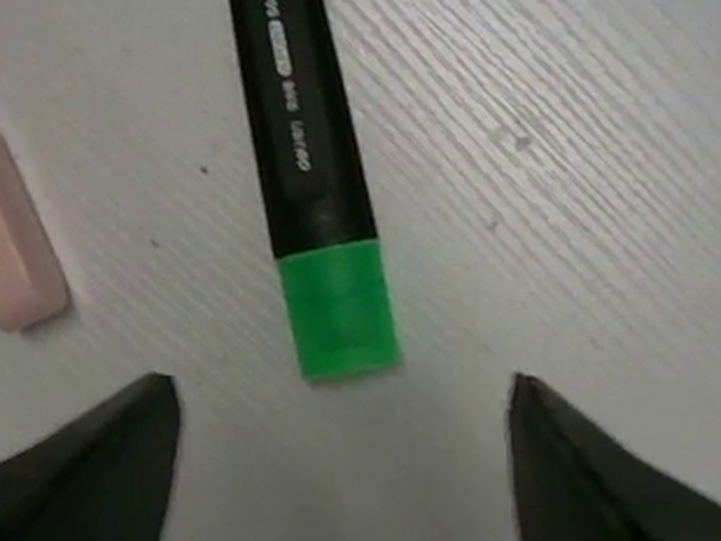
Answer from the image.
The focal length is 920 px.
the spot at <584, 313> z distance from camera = 24.0 centimetres.
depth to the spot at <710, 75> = 23.6 centimetres.
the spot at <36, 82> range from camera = 25.2 centimetres.
